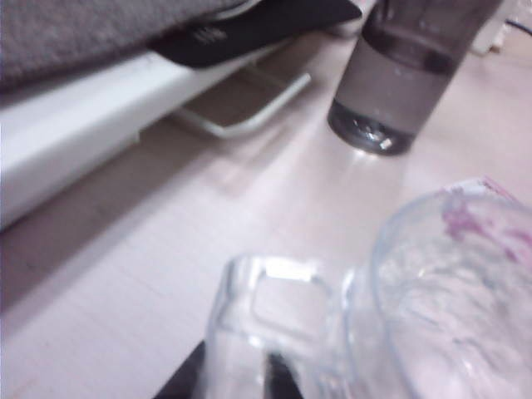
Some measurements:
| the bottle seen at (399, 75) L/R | right |
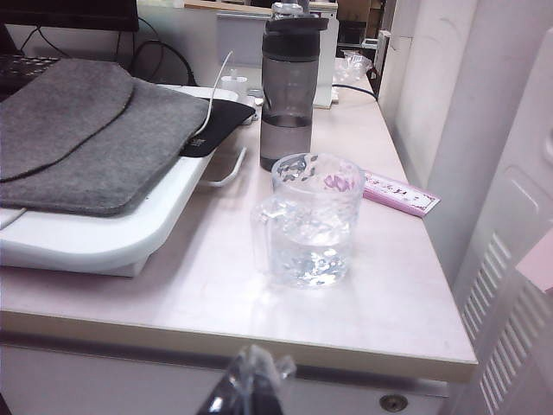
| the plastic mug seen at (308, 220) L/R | right |
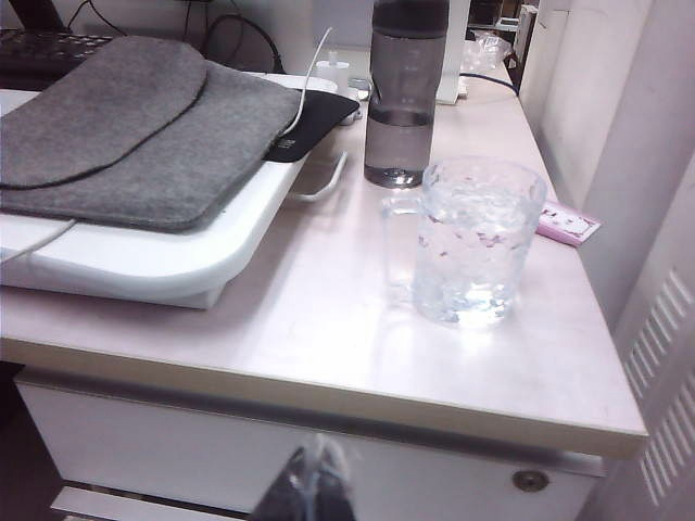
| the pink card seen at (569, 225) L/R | right |
